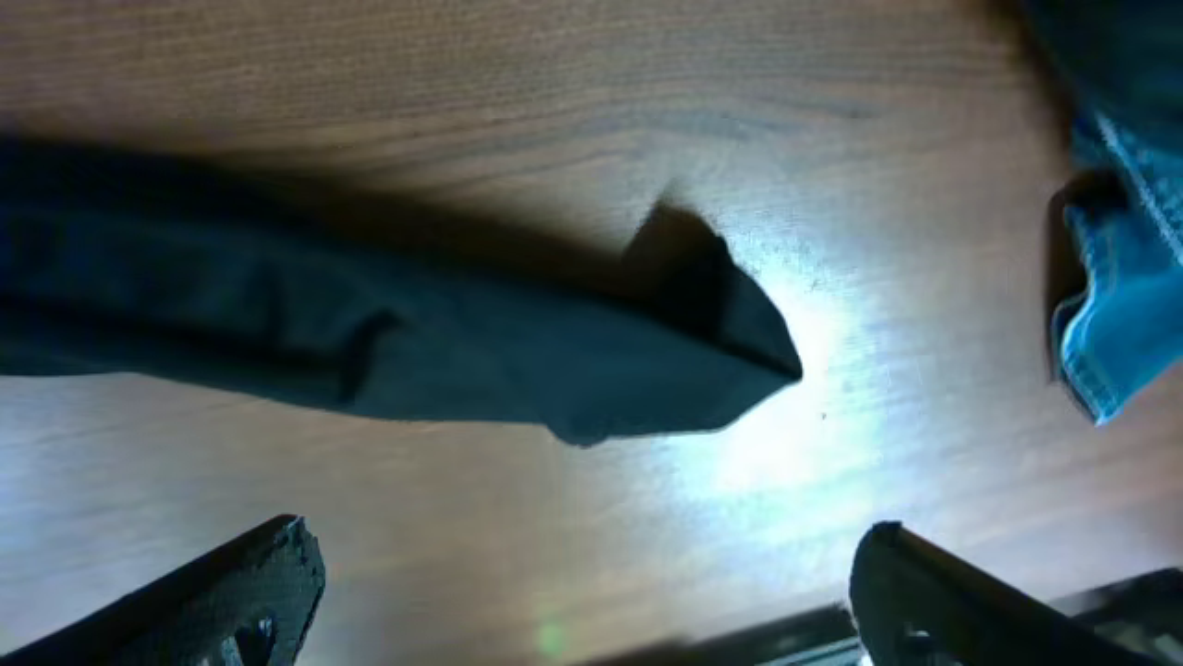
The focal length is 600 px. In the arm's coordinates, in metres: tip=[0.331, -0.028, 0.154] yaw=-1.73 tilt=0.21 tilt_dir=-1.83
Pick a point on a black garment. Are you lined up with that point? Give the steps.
Black garment: at (174, 280)
Where the gripper would land: (503, 245)
Offset right in the picture ≈ -0.117 m
Offset up in the picture ≈ -0.004 m
Picture right, in the arm's axes = (cos(yaw), sin(yaw)) = (cos(-1.73), sin(-1.73)) = (-0.159, -0.987)
Picture up, in the arm's axes = (-sin(yaw), cos(yaw)) = (0.987, -0.159)
Move = offset right × picture right + offset up × picture up = -0.117 × (-0.159, -0.987) + (-0.004) × (0.987, -0.159) = (0.015, 0.116) m
Goal = tip + move = (0.331, -0.028) + (0.015, 0.116) = (0.346, 0.088) m
Distance to move = √(0.015² + 0.116²) = 0.117 m
Lined up (within 0.02 m)? 0.117 ≥ 0.02, so no
